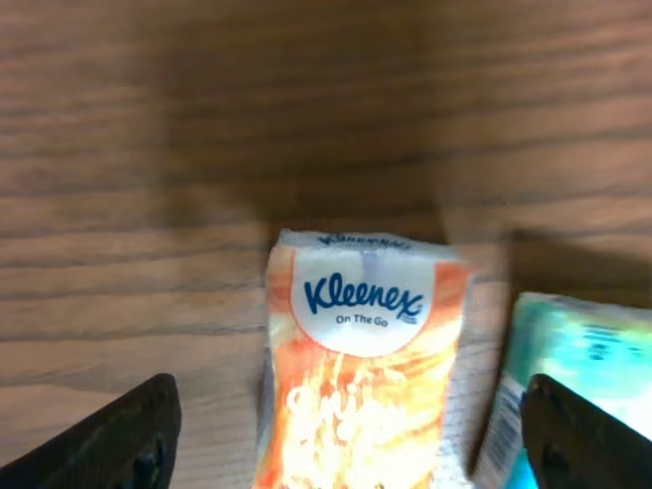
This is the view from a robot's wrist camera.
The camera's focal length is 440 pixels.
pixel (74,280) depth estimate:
0.14 metres
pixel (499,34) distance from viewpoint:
0.13 metres
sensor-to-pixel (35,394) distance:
0.14 metres
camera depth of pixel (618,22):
0.12 metres
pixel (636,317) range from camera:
0.13 metres
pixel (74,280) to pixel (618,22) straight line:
0.18 metres
